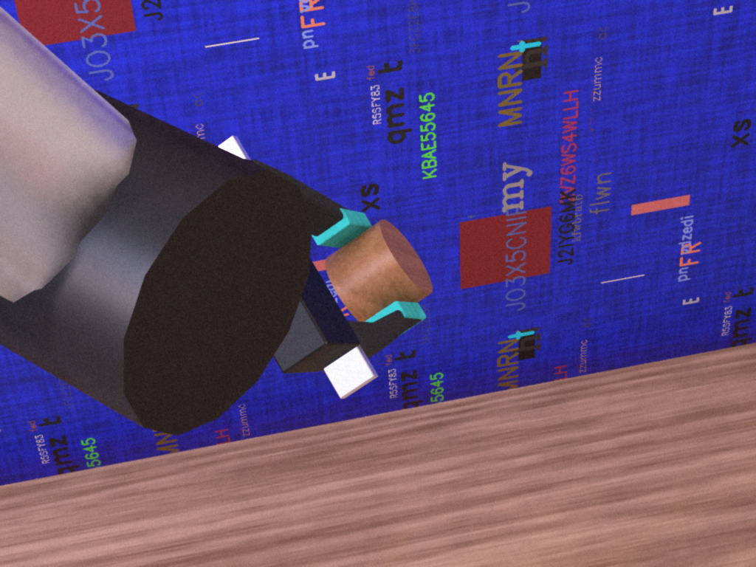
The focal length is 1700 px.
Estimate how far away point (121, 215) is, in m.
0.564
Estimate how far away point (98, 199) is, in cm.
56.3
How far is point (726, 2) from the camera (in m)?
1.089
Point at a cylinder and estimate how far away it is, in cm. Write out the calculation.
Pixel: (377, 272)
Edges: (353, 239), (394, 300)
Span in pixels = √((394 - 353)² + (300 - 239)²) = 73 px
Physical span ≈ 3.9 cm
Depth = focal length · physical span / span in pixels = 1700 · 3.9 / 73 = 90.8 cm
